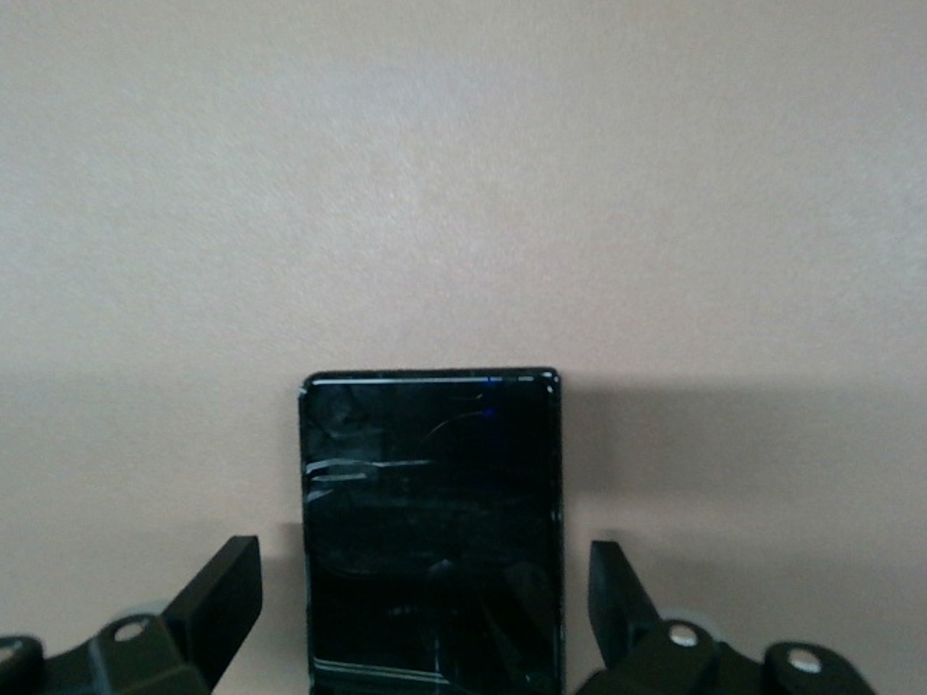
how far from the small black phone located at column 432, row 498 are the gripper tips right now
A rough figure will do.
roughly 3cm
